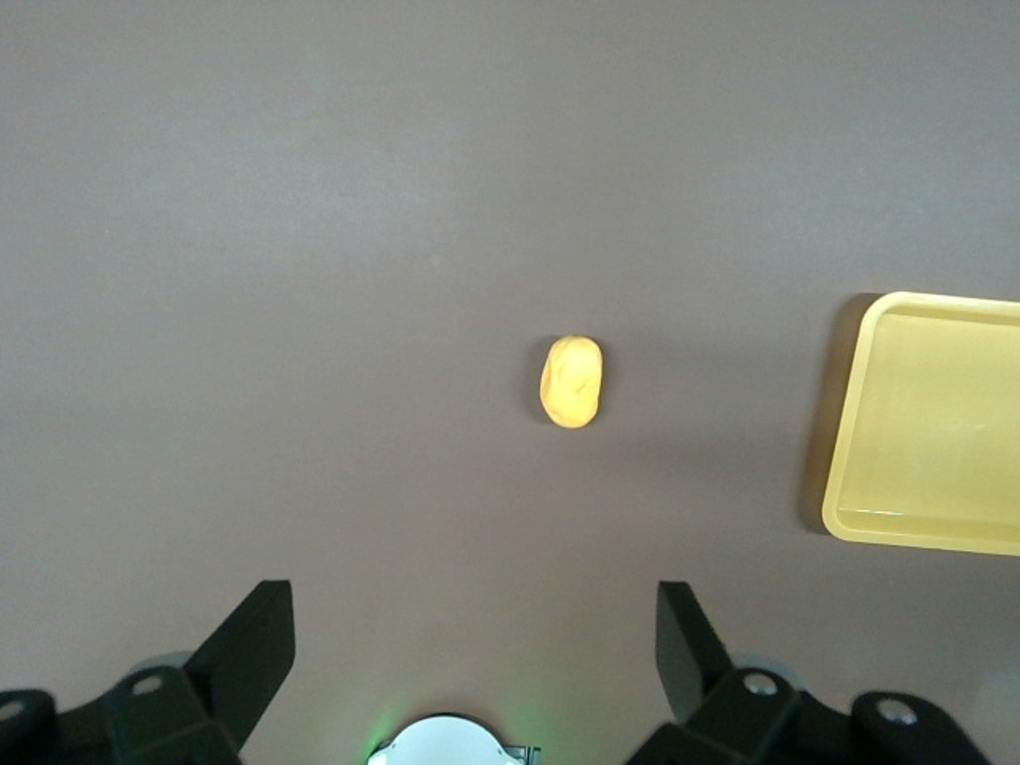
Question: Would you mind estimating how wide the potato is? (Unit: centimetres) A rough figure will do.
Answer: 6cm.

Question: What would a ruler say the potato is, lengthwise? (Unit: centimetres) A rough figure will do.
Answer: 9cm.

